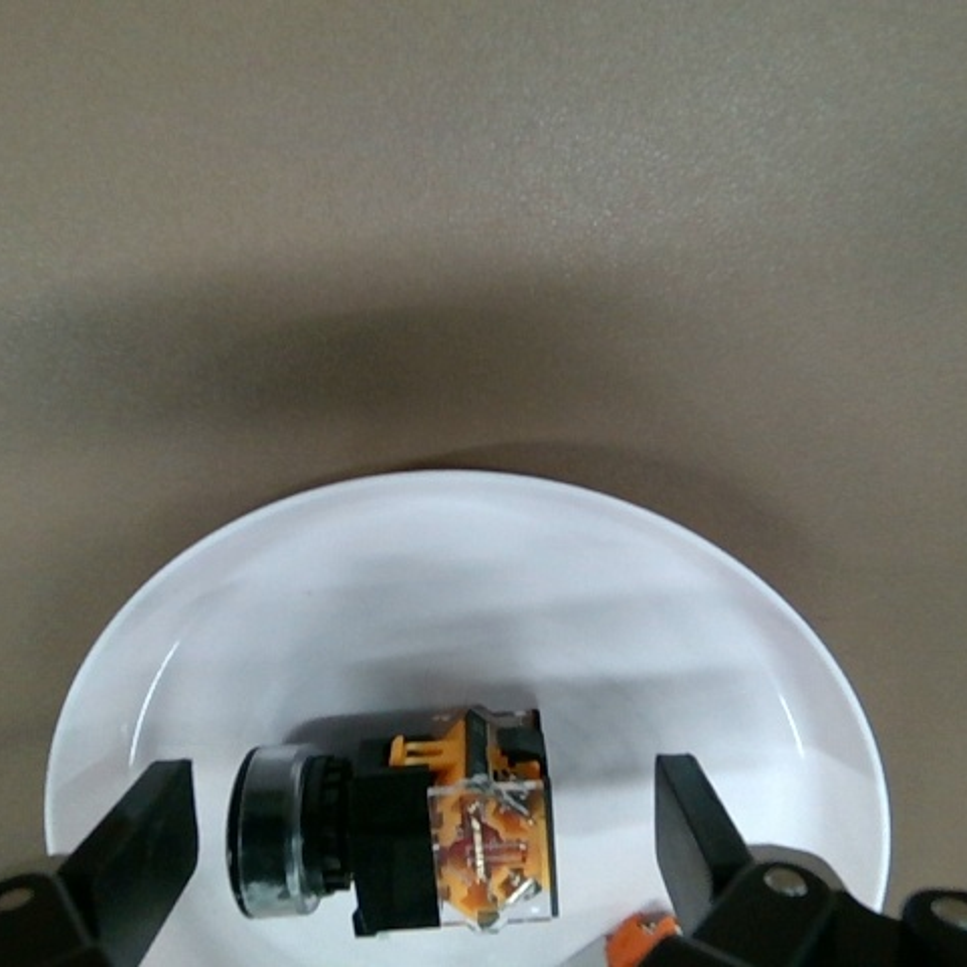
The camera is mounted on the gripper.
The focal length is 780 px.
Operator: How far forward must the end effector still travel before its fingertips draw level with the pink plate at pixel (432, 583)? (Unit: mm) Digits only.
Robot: 14
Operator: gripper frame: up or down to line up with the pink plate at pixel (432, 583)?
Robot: up
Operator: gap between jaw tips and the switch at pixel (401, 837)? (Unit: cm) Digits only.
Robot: 1.4
